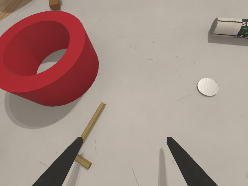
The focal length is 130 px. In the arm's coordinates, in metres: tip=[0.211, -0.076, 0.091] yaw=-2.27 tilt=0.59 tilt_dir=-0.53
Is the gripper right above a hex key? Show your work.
Hex key: pixel (85, 134)
Spot straight below the gripper: (126, 140)
Error right in the image ≈ -0.044 m
Error up in the image ≈ 0.006 m
Image right, in the arm's axes = (cos(yaw), sin(yaw)) = (cos(-2.27), sin(-2.27)) = (-0.644, -0.765)
Image up, in the arm's axes = (-sin(yaw), cos(yaw)) = (0.765, -0.644)
Move = error right × image right + error up × image up = -0.044 × (-0.644, -0.765) + 0.006 × (0.765, -0.644) = (0.033, 0.030) m
New position = tip + move = (0.211, -0.076) + (0.033, 0.030) = (0.244, -0.046) m
Length of the move = √(0.033² + 0.030²) = 0.045 m
Lined up (within 0.02 m)? 0.045 ≥ 0.02, so no
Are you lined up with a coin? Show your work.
Coin: pixel (207, 87)
Spot straight below the gripper: (126, 140)
Error right in the image ≈ 0.094 m
Error up in the image ≈ 0.057 m
Image right, in the arm's axes = (cos(yaw), sin(yaw)) = (cos(-2.27), sin(-2.27)) = (-0.644, -0.765)
Image up, in the arm's axes = (-sin(yaw), cos(yaw)) = (0.765, -0.644)
Move = error right × image right + error up × image up = 0.094 × (-0.644, -0.765) + 0.057 × (0.765, -0.644) = (-0.017, -0.109) m
New position = tip + move = (0.211, -0.076) + (-0.017, -0.109) = (0.194, -0.185) m
Length of the move = √((-0.017)² + (-0.109)²) = 0.110 m
Lined up (within 0.02 m)? 0.110 ≥ 0.02, so no
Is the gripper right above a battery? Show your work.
Battery: pixel (229, 27)
Spot straight below the gripper: (126, 140)
Error right in the image ≈ 0.128 m
Error up in the image ≈ 0.129 m
Image right, in the arm's axes = (cos(yaw), sin(yaw)) = (cos(-2.27), sin(-2.27)) = (-0.644, -0.765)
Image up, in the arm's axes = (-sin(yaw), cos(yaw)) = (0.765, -0.644)
Move = error right × image right + error up × image up = 0.128 × (-0.644, -0.765) + 0.129 × (0.765, -0.644) = (0.016, -0.181) m
New position = tip + move = (0.211, -0.076) + (0.016, -0.181) = (0.227, -0.257) m
Length of the move = √(0.016² + (-0.181)²) = 0.182 m
Lined up (within 0.02 m)? 0.182 ≥ 0.02, so no
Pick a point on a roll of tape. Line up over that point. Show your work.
Roll of tape: pixel (38, 45)
Spot straight below the gripper: (126, 140)
Error right in the image ≈ -0.121 m
Error up in the image ≈ 0.122 m
Image right, in the arm's axes = (cos(yaw), sin(yaw)) = (cos(-2.27), sin(-2.27)) = (-0.644, -0.765)
Image up, in the arm's axes = (-sin(yaw), cos(yaw)) = (0.765, -0.644)
Move = error right × image right + error up × image up = -0.121 × (-0.644, -0.765) + 0.122 × (0.765, -0.644) = (0.171, 0.014) m
New position = tip + move = (0.211, -0.076) + (0.171, 0.014) = (0.382, -0.062) m
Length of the move = √(0.171² + 0.014²) = 0.172 m
Lined up already (within 0.02 m)? 0.172 ≥ 0.02, so no
